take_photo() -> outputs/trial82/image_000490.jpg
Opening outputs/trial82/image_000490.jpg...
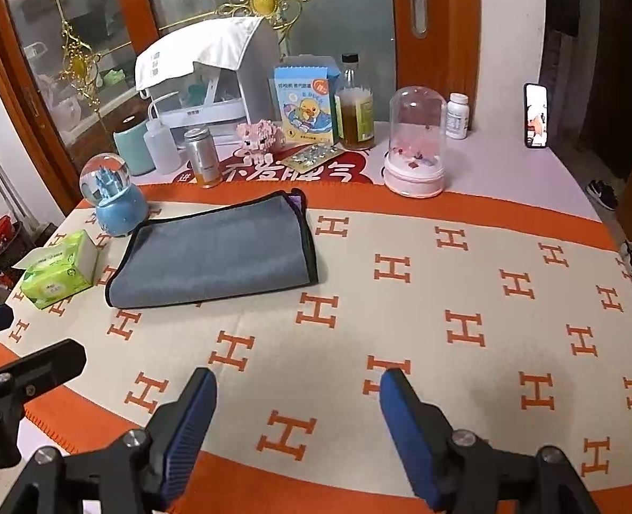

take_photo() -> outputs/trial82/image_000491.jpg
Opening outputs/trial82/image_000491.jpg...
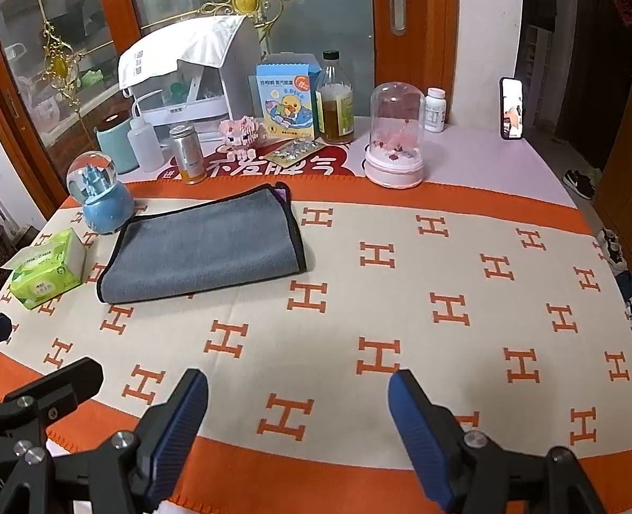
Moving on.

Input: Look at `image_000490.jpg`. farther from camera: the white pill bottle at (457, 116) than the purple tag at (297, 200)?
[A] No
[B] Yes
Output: [B] Yes
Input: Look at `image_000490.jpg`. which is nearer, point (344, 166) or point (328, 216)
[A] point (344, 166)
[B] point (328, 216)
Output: [B] point (328, 216)
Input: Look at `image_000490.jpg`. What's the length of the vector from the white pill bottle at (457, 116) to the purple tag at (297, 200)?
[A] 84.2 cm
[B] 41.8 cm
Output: [B] 41.8 cm
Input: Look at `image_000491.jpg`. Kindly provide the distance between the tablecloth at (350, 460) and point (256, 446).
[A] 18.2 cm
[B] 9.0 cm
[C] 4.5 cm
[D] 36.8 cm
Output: [B] 9.0 cm
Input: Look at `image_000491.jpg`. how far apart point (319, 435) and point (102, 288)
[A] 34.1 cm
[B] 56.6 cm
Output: [A] 34.1 cm
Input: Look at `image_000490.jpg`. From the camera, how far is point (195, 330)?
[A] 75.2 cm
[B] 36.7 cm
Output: [B] 36.7 cm
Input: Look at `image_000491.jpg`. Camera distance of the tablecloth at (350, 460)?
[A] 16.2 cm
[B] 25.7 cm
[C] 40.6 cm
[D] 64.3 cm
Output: [B] 25.7 cm
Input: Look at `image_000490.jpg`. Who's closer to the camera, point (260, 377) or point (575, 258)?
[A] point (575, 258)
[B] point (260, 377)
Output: [B] point (260, 377)
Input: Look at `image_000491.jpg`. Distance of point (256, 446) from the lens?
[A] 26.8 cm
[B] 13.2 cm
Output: [A] 26.8 cm
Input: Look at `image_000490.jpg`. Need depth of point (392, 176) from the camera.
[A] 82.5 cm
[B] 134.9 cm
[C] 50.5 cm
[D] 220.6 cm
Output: [C] 50.5 cm
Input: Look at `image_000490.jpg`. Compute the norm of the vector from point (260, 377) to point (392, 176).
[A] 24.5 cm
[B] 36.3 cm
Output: [B] 36.3 cm
